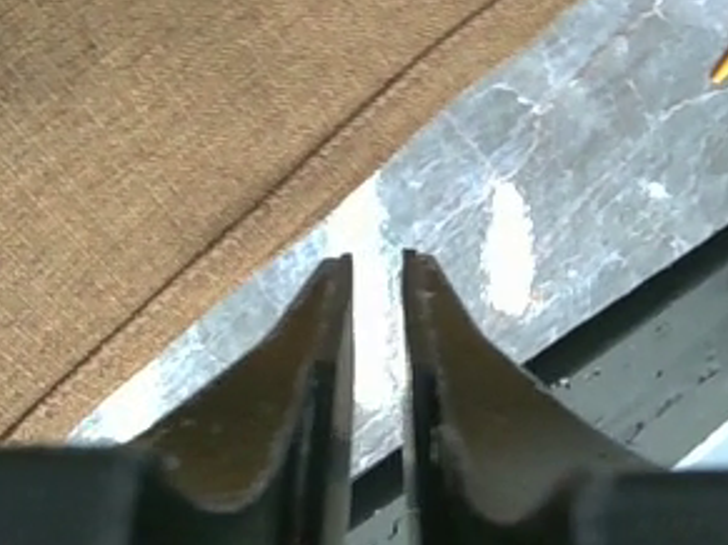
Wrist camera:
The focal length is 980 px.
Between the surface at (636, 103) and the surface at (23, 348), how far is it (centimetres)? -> I get 19.7 cm.
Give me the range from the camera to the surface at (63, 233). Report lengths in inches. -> 7.5 in or so.
